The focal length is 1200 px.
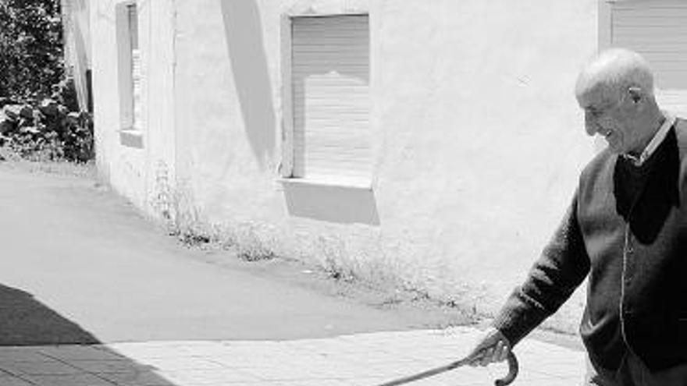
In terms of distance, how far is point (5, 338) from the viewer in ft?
26.8

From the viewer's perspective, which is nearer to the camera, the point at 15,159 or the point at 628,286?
the point at 628,286

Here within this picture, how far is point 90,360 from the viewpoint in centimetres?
765

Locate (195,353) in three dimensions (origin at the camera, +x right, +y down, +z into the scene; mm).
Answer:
(-998, 1085, 8070)

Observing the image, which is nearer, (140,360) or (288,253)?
(140,360)

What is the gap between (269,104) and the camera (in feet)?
38.3

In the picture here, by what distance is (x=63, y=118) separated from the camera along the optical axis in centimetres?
2075

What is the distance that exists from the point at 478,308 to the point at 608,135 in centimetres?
610

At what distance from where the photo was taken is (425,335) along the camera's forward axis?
354 inches

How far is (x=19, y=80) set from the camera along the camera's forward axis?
76.7 ft

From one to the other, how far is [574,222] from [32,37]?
20810mm

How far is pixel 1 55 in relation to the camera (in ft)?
76.7

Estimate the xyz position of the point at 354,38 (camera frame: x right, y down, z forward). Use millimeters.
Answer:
(95, -1399, 10828)

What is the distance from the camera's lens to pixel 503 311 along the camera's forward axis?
4008 mm

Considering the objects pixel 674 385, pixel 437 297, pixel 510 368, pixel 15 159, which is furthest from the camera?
pixel 15 159

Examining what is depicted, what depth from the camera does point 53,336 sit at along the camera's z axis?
8.34m

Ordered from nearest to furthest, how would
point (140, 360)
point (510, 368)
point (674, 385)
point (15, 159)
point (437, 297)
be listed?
point (674, 385), point (510, 368), point (140, 360), point (437, 297), point (15, 159)

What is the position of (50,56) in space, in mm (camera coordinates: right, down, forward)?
(-5716, -2664, 23328)

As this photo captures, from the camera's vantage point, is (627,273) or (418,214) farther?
(418,214)

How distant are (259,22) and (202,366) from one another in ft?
15.8

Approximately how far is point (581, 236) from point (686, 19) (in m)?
4.60

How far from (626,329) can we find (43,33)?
69.6 feet

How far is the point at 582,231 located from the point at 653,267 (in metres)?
0.36
